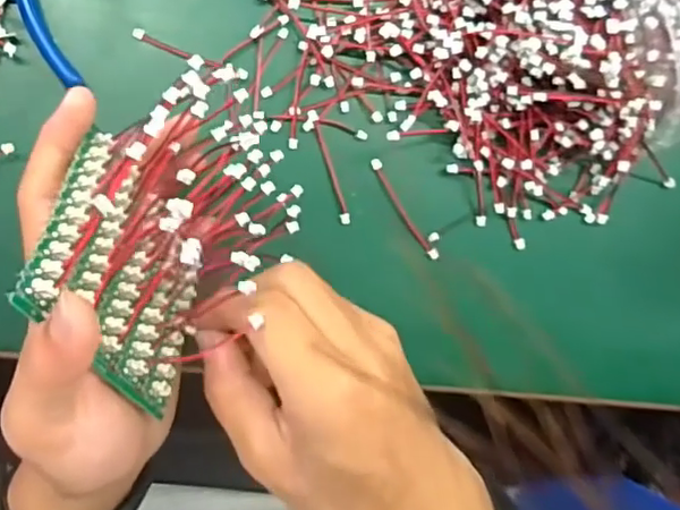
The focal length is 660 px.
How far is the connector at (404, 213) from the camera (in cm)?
32.8
